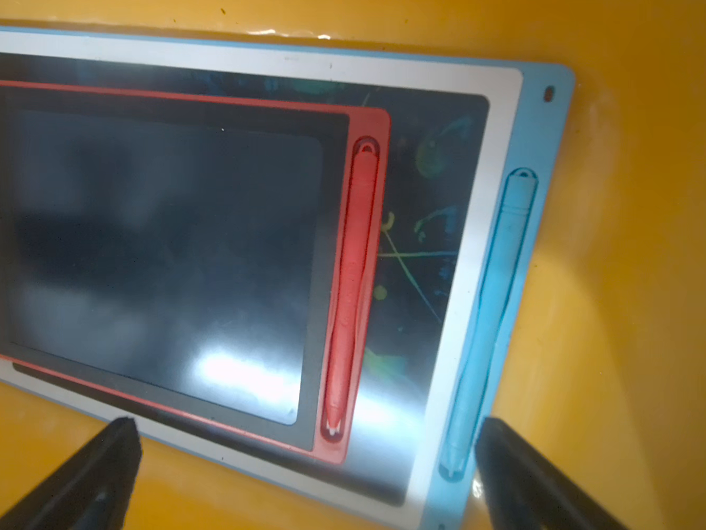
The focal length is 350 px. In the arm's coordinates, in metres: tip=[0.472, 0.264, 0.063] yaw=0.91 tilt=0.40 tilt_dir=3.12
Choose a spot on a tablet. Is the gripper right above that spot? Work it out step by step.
Tablet: at (173, 223)
Where the gripper would land: (345, 355)
Error right in the image: about -0.071 m
Error up in the image: about 0.046 m
Image right, in the arm's axes = (cos(yaw), sin(yaw)) = (cos(0.91), sin(0.91)) = (0.614, 0.790)
Image up, in the arm's axes = (-sin(yaw), cos(yaw)) = (-0.790, 0.614)
Move = error right * image right + error up * image up = -0.071 * (0.614, 0.790) + 0.046 * (-0.790, 0.614) = (-0.080, -0.028) m
Goal = tip + move = (0.472, 0.264) + (-0.080, -0.028) = (0.392, 0.236) m
Length of the move = sqrt((-0.080)^2 + (-0.028)^2) = 0.085 m
Lined up (within 0.02 m)? 0.085 >= 0.02, so no
